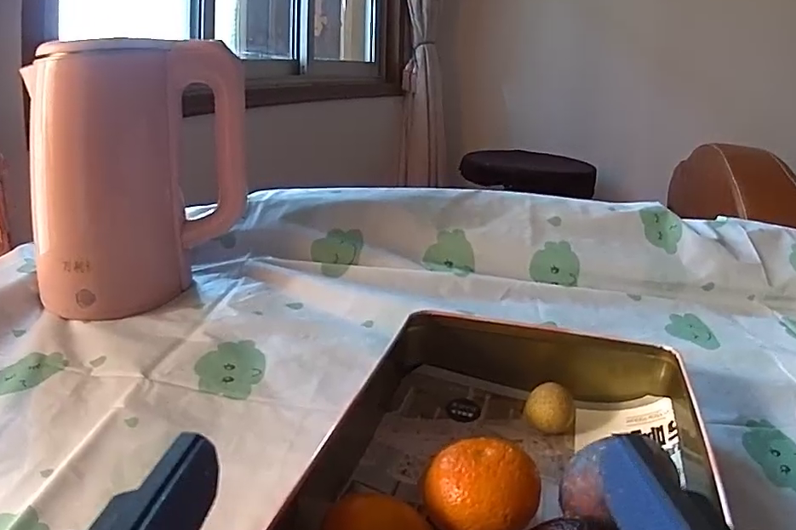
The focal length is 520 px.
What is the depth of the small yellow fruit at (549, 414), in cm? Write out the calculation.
Physical size ≈ 2.6 cm
Opposite edges: (549, 382), (549, 434)
Size in pixels = 434 − 382 = 52 px
Depth = focal length × physical size ÷ size in pixels = 520 × 2.6 ÷ 52 = 26.0 cm
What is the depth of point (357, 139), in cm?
202.6
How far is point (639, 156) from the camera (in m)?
2.273
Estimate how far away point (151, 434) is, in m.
0.236
